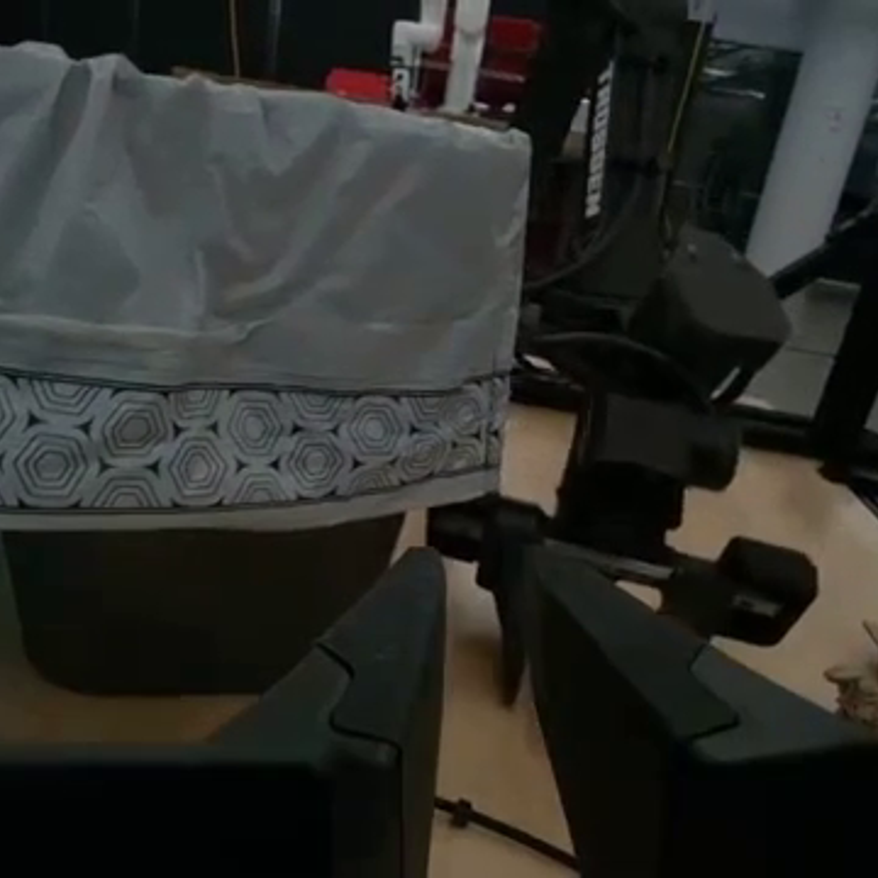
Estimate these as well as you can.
How far am I from the grey bag @ [171, 269], measured at the fingertips? Reply in plain English.
=> The gap from the gripper tips to the grey bag @ [171, 269] is around 15.5 cm.
